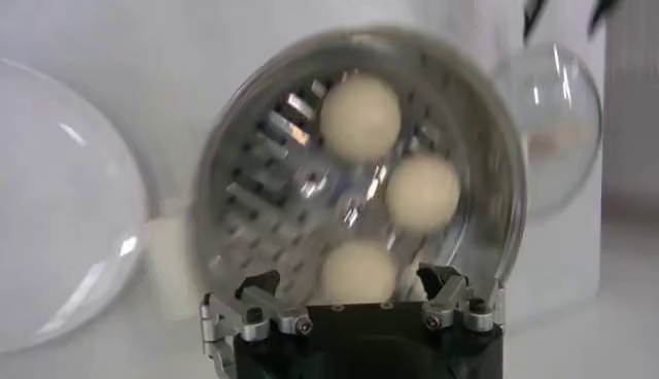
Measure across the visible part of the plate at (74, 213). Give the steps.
True size ≈ 27.6 cm
Edge pixels: (73, 93), (73, 329)
Size in pixels = 329 − 93 = 236 px
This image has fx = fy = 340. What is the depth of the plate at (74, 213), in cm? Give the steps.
Distance = focal length × true size / size in pixels = 340 × 27.6 / 236 = 39.8 cm
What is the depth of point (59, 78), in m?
0.371
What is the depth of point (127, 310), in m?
0.438
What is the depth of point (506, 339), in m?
0.611
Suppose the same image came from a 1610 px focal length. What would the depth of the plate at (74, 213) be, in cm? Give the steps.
Distance = focal length × true size / size in pixels = 1610 × 27.6 / 236 = 188.3 cm
